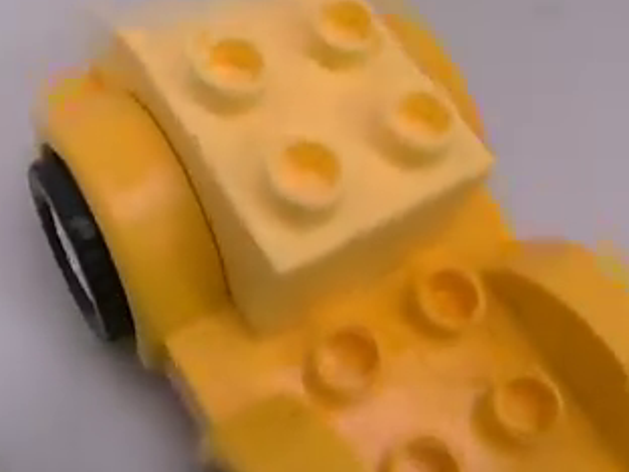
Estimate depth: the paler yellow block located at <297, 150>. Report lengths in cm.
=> About 9 cm.
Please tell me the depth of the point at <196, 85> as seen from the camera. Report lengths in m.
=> About 0.09 m.
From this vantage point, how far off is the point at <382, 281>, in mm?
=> About 103 mm.
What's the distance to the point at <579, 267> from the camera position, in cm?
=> About 10 cm.
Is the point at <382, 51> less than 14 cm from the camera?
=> Yes.
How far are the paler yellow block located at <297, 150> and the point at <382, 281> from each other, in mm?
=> About 23 mm.
